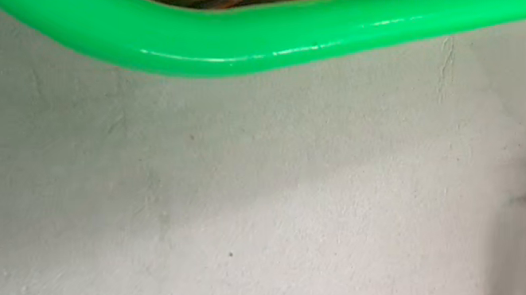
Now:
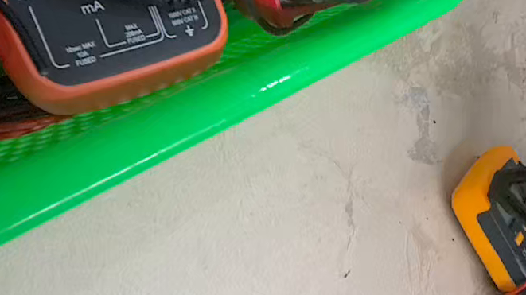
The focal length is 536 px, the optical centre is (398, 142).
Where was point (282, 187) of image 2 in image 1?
[486, 142]
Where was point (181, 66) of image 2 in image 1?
out of view
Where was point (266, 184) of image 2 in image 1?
[473, 136]
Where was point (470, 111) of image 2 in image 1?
out of view
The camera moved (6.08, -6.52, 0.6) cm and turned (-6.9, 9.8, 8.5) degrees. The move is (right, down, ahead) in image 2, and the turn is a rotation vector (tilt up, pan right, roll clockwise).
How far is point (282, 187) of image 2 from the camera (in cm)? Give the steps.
Same point in image 1: (486, 142)
Lens distortion: small
Without the rotation = (486, 142) rotated by (6.9, -9.8, -8.5) degrees = (388, 71)
Parallax in y = 71 - 187 = -116 px
Pixels from centre = 71 - 142 = -71 px
Depth = (focal length × move down - pixels from centre × move ahead) / parallax = (536 × (-6.52) - (-71) × 0.6) / (-116) = (-3494.72 - (-42.6)) / (-116) = -3452.12 / (-116) = 29.8 cm
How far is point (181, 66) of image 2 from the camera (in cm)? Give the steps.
Same point in image 1: out of view, so can't triangulate
Depth by eye ≈ 19.7 cm
